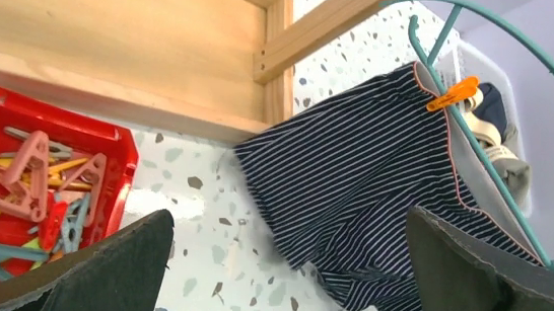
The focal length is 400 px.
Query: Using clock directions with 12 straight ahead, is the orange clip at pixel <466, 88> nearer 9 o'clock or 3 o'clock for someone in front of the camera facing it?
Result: 9 o'clock
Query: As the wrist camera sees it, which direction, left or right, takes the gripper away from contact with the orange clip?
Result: left
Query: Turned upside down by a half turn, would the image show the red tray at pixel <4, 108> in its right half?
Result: yes
